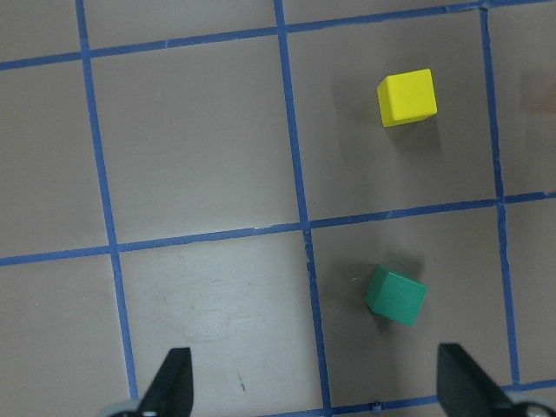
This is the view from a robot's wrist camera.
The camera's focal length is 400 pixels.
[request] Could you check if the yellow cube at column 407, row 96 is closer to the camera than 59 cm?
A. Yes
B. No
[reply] A.
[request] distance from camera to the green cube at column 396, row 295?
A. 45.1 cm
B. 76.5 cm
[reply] A.
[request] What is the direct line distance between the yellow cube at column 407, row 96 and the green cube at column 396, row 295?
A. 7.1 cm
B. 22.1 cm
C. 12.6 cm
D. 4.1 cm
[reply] B.
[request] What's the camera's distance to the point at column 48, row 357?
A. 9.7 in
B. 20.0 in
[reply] B.
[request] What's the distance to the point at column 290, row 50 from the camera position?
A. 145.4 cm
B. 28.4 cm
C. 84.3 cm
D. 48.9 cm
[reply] D.
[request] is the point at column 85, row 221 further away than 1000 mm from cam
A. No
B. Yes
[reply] A.
